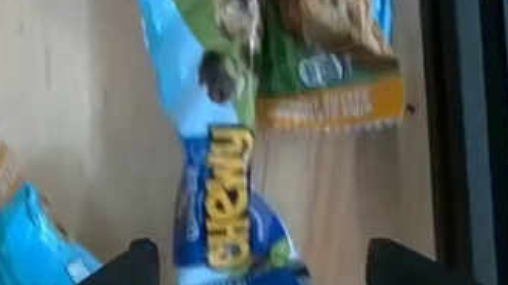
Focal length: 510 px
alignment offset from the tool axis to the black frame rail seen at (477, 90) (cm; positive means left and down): -5.7, -3.1
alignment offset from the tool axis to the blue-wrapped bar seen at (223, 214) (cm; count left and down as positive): 1.1, -0.7
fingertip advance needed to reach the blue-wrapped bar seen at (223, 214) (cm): 1.0
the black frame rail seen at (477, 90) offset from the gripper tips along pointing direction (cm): 3.8
